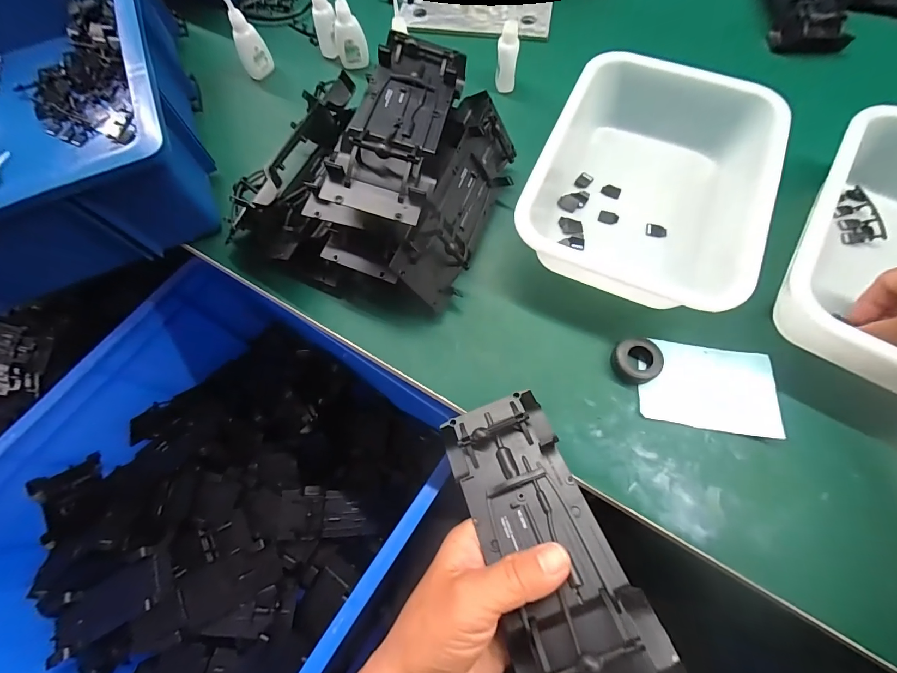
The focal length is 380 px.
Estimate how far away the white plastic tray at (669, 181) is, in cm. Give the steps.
Endpoints: (537, 158), (772, 216)
True size: about 22.3 cm
Size in pixels = sqrt((772 - 537)^2 + (216 - 158)^2) = 242 px
Depth = focal length * true size / size in pixels = 380 * 22.3 / 242 = 35.0 cm
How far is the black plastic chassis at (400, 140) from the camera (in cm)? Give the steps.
Endpoints: (422, 42), (367, 213)
True size: about 14.8 cm
Size in pixels = sqrt((422 - 367)^2 + (213 - 42)^2) = 180 px
Depth = focal length * true size / size in pixels = 380 * 14.8 / 180 = 31.2 cm
